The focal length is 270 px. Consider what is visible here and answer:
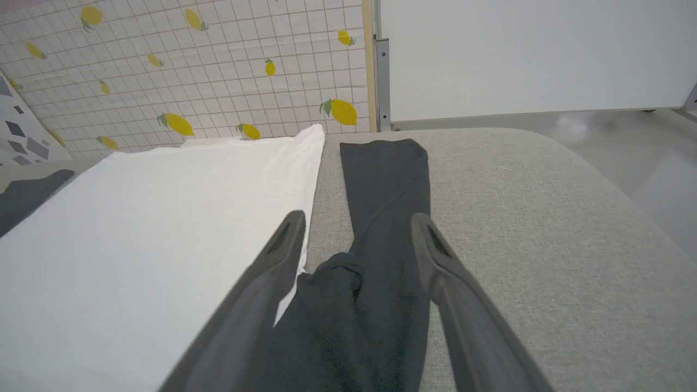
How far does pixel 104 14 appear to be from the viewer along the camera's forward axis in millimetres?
694

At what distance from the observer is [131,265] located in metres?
0.226

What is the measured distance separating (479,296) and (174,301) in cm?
21.6

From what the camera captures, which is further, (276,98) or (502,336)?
(276,98)

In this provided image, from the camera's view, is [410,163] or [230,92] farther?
[230,92]

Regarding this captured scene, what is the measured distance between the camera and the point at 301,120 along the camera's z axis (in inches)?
33.43

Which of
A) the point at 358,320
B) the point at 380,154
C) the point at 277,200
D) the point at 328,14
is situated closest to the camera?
the point at 358,320

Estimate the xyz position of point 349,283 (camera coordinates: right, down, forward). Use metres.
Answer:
(0.002, 0.063, 0.193)

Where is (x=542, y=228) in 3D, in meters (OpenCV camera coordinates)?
(0.174, 0.030, 0.236)

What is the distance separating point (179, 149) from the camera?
41.0 centimetres

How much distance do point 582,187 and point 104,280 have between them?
46.2cm

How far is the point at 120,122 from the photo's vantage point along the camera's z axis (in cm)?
91.2

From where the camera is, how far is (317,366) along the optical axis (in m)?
0.159

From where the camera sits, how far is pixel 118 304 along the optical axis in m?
0.198

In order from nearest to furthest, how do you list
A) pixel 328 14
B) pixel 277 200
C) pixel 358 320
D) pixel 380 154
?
pixel 358 320
pixel 277 200
pixel 380 154
pixel 328 14

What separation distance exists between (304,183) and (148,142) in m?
0.954

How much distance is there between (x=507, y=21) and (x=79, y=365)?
1.078m

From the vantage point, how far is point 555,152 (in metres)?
0.332

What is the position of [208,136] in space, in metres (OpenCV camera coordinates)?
(-0.473, -0.200, 0.913)

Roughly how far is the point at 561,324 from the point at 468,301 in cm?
16.4

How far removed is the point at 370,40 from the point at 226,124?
1.736ft

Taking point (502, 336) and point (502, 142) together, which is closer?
point (502, 336)

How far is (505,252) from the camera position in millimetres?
218
